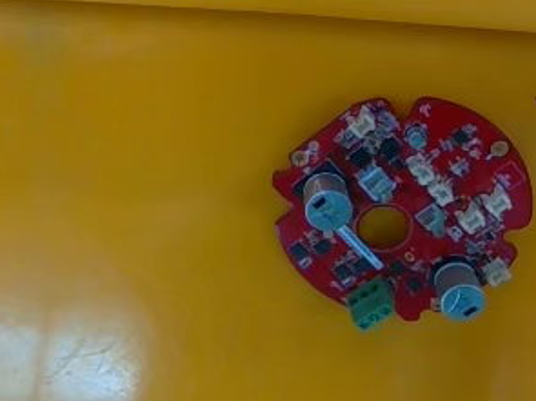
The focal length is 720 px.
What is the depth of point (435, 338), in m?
0.294
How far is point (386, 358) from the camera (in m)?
0.296
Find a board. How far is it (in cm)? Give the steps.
Pixel: (404, 209)
Edges: (277, 222), (532, 199)
Apparent size = √((532 − 277)² + (222 − 199)²) = 256 px
Physical size ≈ 9.2 cm
Distance from the camera = focal length × physical size ÷ apparent size = 720 × 9.2 ÷ 256 = 25.9 cm
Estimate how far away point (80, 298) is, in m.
0.281
